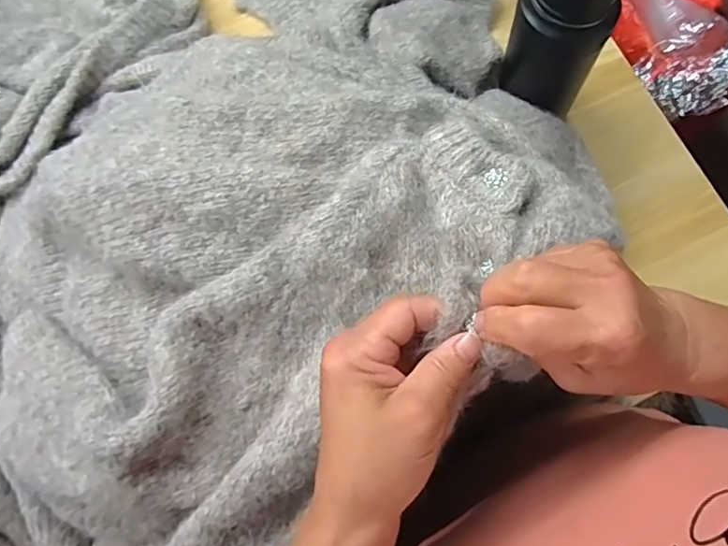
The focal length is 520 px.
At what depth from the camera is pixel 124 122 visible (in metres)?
0.433

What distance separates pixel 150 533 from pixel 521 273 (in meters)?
0.326

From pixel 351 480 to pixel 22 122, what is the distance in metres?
0.482

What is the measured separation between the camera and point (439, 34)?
1.590 ft

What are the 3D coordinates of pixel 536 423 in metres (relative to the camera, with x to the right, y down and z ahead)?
(0.120, 0.102, 0.361)

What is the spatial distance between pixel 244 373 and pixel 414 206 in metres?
0.153

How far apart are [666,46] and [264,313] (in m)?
0.567

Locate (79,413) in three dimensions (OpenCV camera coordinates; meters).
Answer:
(-0.169, 0.082, 0.356)

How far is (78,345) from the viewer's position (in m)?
0.421

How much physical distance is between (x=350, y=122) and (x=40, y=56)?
0.409 metres

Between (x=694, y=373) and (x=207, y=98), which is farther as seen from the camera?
(x=207, y=98)

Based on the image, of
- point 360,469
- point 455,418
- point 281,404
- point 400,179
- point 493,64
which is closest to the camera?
point 360,469

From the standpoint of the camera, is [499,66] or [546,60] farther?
[499,66]

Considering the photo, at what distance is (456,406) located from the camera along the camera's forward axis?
27.3 centimetres

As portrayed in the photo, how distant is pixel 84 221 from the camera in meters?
0.391

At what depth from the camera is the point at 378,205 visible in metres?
0.317

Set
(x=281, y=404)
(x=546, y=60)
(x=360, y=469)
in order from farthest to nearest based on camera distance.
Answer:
1. (x=546, y=60)
2. (x=281, y=404)
3. (x=360, y=469)

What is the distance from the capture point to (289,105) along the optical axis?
37.1 centimetres

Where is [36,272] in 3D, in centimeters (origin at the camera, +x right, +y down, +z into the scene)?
(-26.0, -0.5, 46.3)

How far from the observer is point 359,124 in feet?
1.191

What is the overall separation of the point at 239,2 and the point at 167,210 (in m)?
0.394

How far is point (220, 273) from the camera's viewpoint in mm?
363

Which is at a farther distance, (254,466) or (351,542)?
(254,466)
